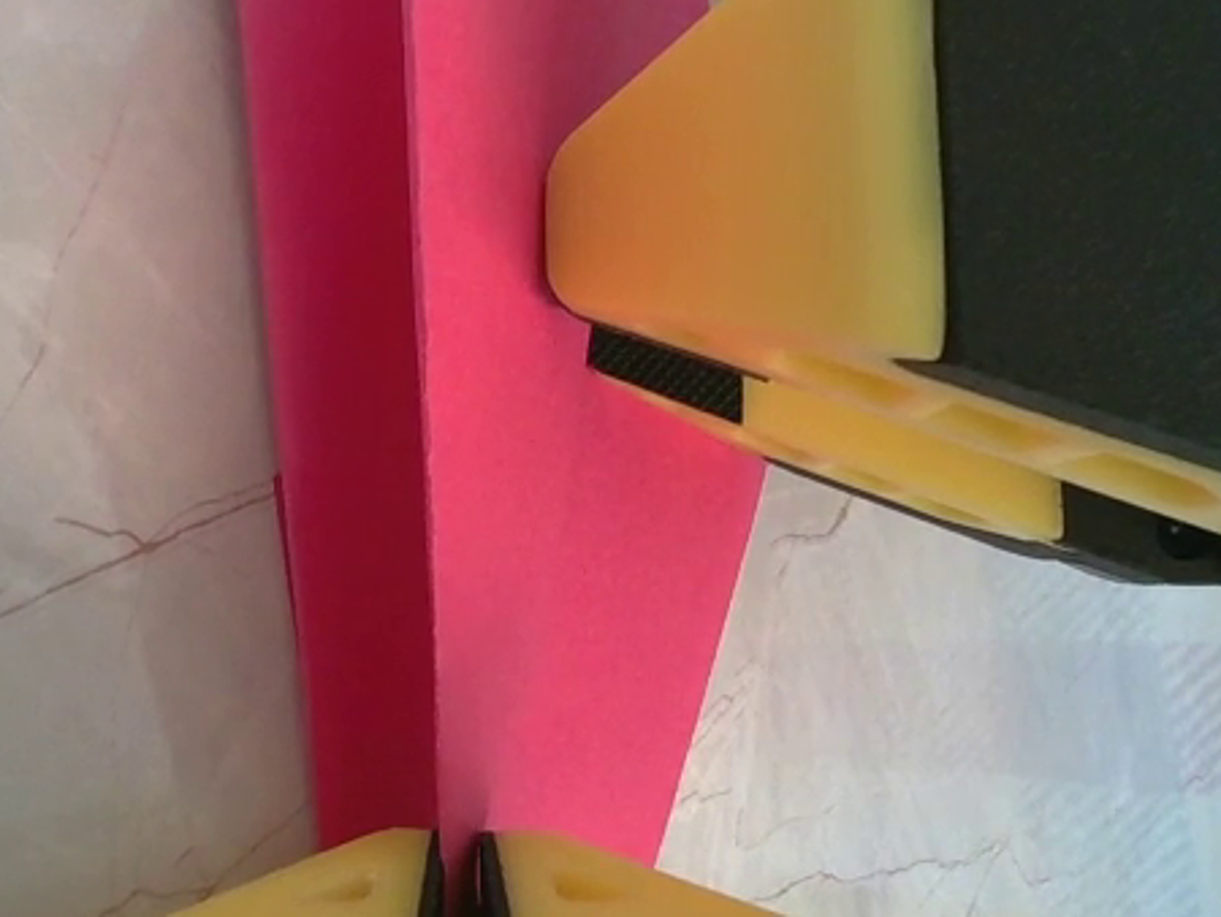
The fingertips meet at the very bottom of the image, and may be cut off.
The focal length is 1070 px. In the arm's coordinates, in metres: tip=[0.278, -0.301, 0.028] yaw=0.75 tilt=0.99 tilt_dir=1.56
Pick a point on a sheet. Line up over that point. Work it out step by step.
Sheet: at (535, 424)
Going straight down, the gripper lands at: (374, 869)
Error right in the image ≈ 0.021 m
Error up in the image ≈ 0.046 m
Image right, in the arm's axes = (cos(yaw), sin(yaw)) = (cos(0.75), sin(0.75)) = (0.732, 0.682)
Image up, in the arm's axes = (-sin(yaw), cos(yaw)) = (-0.682, 0.732)
Move = error right × image right + error up × image up = 0.021 × (0.732, 0.682) + 0.046 × (-0.682, 0.732) = (-0.016, 0.048) m
Target = tip + move = (0.278, -0.301) + (-0.016, 0.048) = (0.262, -0.253) m
Length of the move = √((-0.016)² + 0.048²) = 0.051 m
Already lined up (within 0.02 m)? 0.051 ≥ 0.02, so no
